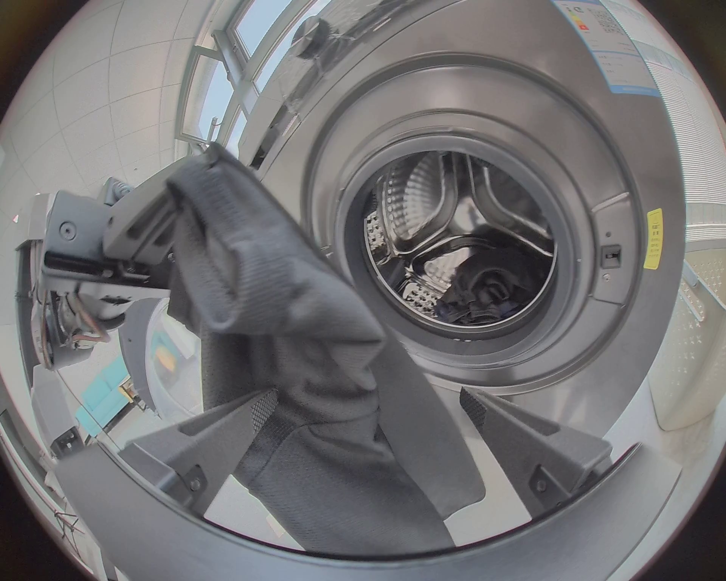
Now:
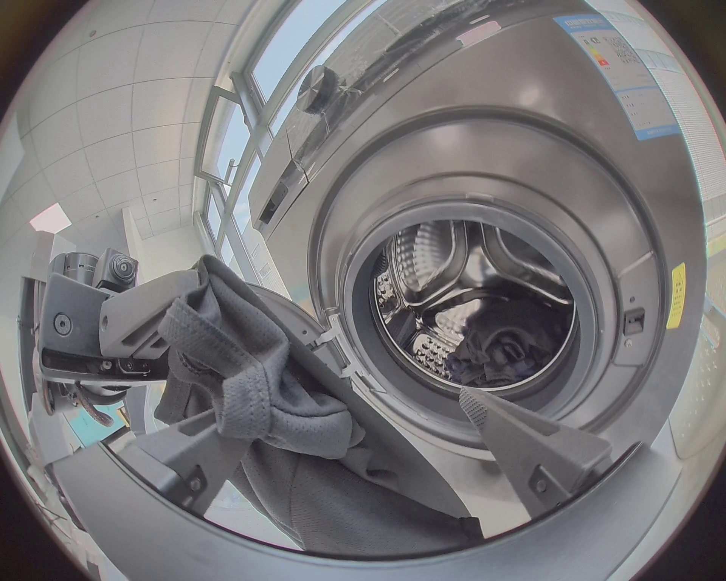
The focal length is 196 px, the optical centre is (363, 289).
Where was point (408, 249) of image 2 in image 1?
[398, 200]
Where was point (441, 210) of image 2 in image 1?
[429, 142]
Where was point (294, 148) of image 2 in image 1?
[286, 92]
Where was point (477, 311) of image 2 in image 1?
[465, 260]
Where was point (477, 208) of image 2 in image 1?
[462, 141]
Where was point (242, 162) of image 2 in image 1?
[226, 118]
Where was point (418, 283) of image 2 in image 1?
[408, 232]
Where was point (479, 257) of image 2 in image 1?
[468, 207]
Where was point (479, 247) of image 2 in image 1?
[469, 198]
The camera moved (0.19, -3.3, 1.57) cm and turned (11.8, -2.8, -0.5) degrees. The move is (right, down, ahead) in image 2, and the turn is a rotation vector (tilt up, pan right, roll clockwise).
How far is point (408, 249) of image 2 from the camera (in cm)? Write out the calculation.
In image 1: (398, 200)
Lens distortion: small
Corrected for the turn = (398, 200) rotated by (-11.8, 2.8, 0.5) degrees = (406, 245)
Shift in y = 245 - 249 = -4 px, too small to triangulate
Depth by eye ~ 53.4 cm
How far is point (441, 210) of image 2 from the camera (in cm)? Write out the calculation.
In image 1: (429, 142)
Lens distortion: too large to triangulate
Depth by eye ~ 15.6 cm
